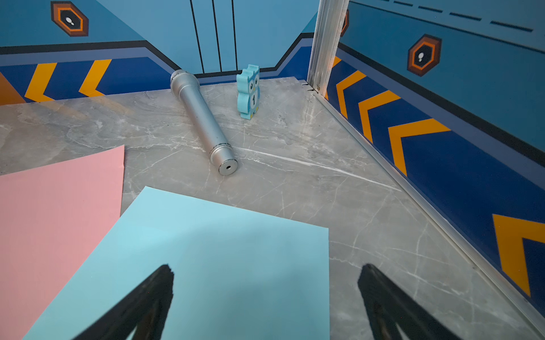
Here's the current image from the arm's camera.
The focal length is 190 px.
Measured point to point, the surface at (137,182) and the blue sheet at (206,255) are 12.6 centimetres apart.
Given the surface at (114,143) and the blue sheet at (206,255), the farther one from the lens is the surface at (114,143).
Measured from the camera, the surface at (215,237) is 18.8 centimetres away.
